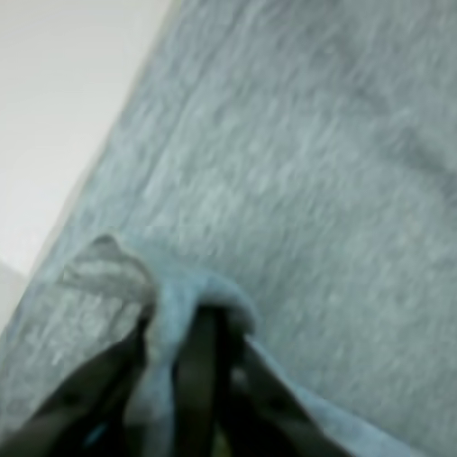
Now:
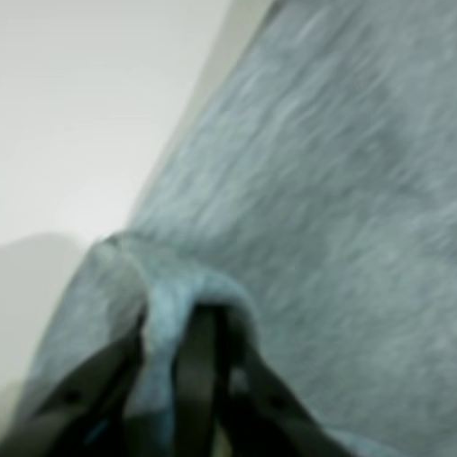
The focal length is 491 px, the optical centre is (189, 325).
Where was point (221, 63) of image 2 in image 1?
out of view
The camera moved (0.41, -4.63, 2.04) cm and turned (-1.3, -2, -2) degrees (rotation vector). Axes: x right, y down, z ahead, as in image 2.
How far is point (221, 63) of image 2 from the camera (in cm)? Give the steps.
Match in image 1: out of view, so can't triangulate
Depth ≈ 15.4 cm
